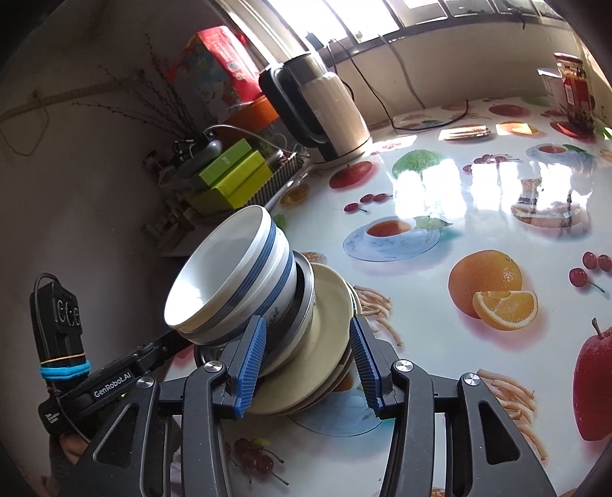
Prompt: Between the cream plates at pixel (318, 344) and pixel (448, 118), how far is it?
[A] 491 mm [B] 1076 mm [C] 224 mm
Response: A

Prompt: What's the distance from my viewpoint to pixel (118, 372)?
[A] 32 mm [B] 70 mm [C] 104 mm [D] 47 mm
Response: C

Prompt: Would the cream plates at pixel (318, 344) be more than 80 mm from the camera in this shot?
[A] No [B] Yes
Response: B

